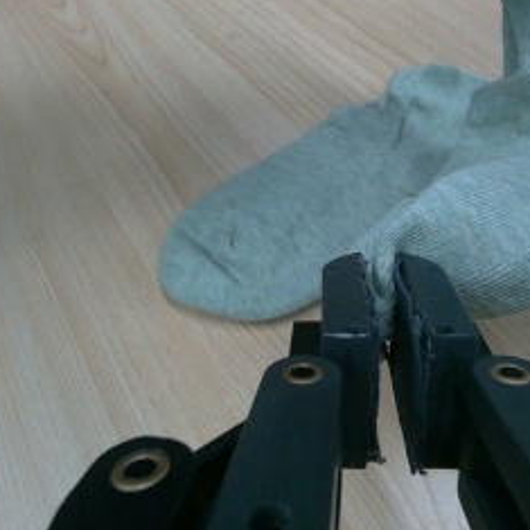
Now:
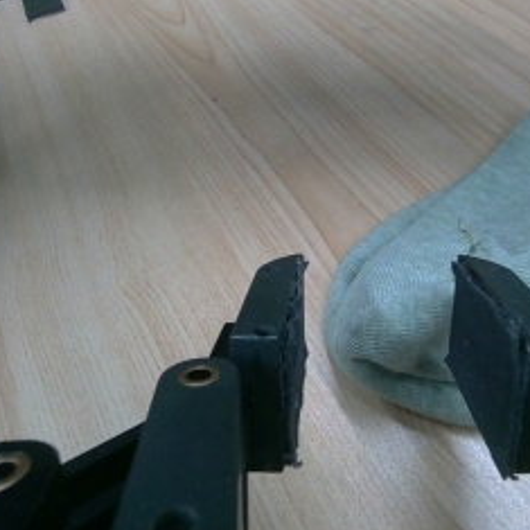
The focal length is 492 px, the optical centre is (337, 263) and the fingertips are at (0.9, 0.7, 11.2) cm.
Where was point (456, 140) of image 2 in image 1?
[287, 121]
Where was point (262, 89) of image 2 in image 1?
[143, 84]
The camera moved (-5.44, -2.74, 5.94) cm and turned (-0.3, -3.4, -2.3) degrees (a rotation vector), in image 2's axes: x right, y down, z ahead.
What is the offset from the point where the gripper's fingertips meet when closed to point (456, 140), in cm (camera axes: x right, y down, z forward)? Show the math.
Same point in image 1: (287, 121)
Lens distortion: small
Corrected for the turn = (287, 121) rotated by (0.3, 3.4, 2.3) degrees = (322, 117)
Disparity in x = 322 - 456 = -134 px
Pixels from centre = 322 - 337 = -15 px
Depth = (focal length × move right - pixels from centre × move ahead) / disparity = (492 × (-5.44) - (-15) × 5.94) / (-134) = (-2676.48 - (-89.1)) / (-134) = -2587.38 / (-134) = 19.3 cm
Right of the camera = (x - centre x) × depth / focal length = (456 - 337) × 19.3 / 492 = 4.7 cm
Down from the camera = (y - centre y) × depth / focal length = (140 - 263) × 19.3 / 492 = -4.8 cm
Offset = (right, down, depth) - fingertips = (4.7, -4.8, 19.3) - (0.9, 0.7, 11.2) = (3.8, -5.5, 8.1) cm
Would closing now pinch that exact spot? no
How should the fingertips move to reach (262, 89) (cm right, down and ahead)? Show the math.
Same point in image 1: (143, 84)
Lens distortion: small
Corrected for the turn = (143, 84) rotated by (0.3, 3.4, 2.3) degrees = (183, 78)
Disparity in x = 183 - 262 = -79 px
Pixels from centre = 183 - 337 = -154 px
Depth = (focal length × move right - pixels from centre × move ahead) / disparity = (492 × (-5.44) - (-154) × 5.94) / (-79) = (-2676.48 - (-914.76)) / (-79) = -1761.72 / (-79) = 22.3 cm
Right of the camera = (x - centre x) × depth / focal length = (262 - 337) × 22.3 / 492 = -3.4 cm
Down from the camera = (y - centre y) × depth / focal length = (89 - 263) × 22.3 / 492 = -7.9 cm
Offset = (right, down, depth) - fingertips = (-3.4, -7.9, 22.3) - (0.9, 0.7, 11.2) = (-4.3, -8.6, 11.1) cm
Would closing now pinch that exact spot? no
